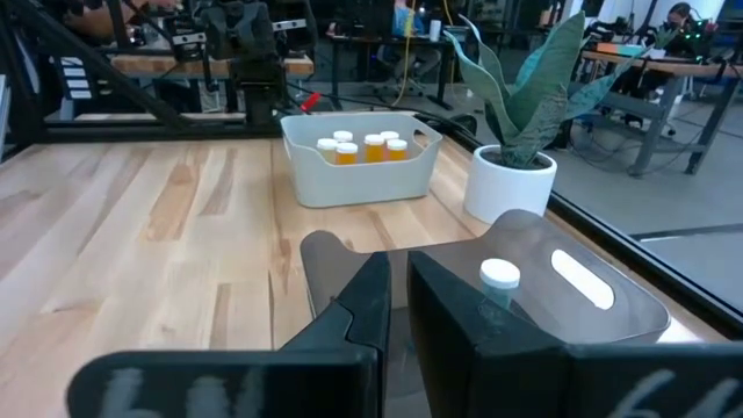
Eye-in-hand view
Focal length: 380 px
1. In this photo, which edge of the white cap at (499, 272) faces toward the white-capped amber medicine bottle at (346, 150): right or left?
Left
2. If x-coordinates increased from the right edge toward the left edge, would the white cap at (499, 272) have a higher x-coordinate than the white-capped amber medicine bottle at (346, 150)?
No
3. Which side of the frame should the arm head for if it wants to avoid the plant pot at (504, 189): right or left?
Left
